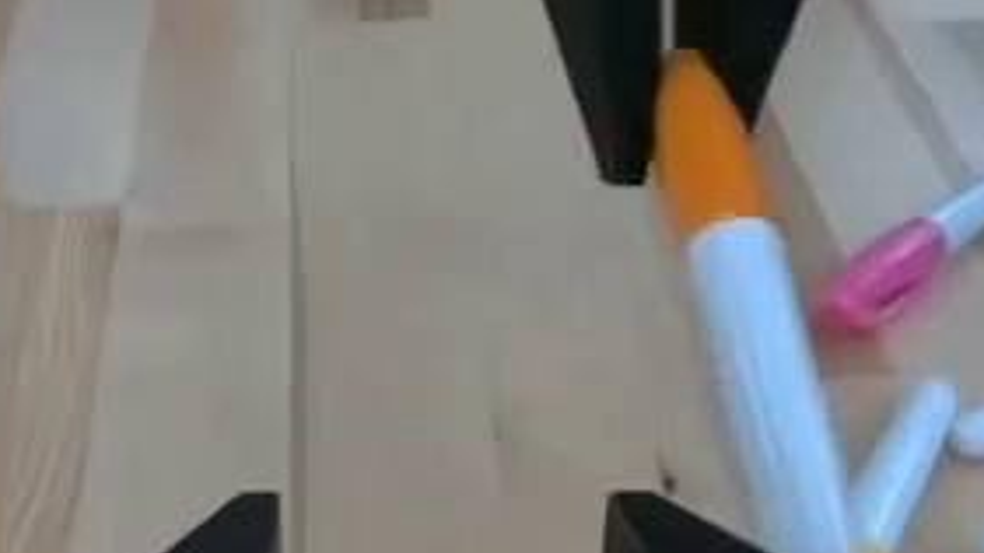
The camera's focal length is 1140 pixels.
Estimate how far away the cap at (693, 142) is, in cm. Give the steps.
Actual size ≈ 1.2 cm
Endpoints: (657, 154), (744, 127)
Size in pixels = √((744 − 657)² + (154 − 127)²) = 91 px
Distance = focal length × actual size / size in pixels = 1140 × 1.2 / 91 = 15.0 cm
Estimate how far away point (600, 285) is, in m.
0.271
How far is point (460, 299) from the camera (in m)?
0.270
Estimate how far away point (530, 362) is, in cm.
25.5
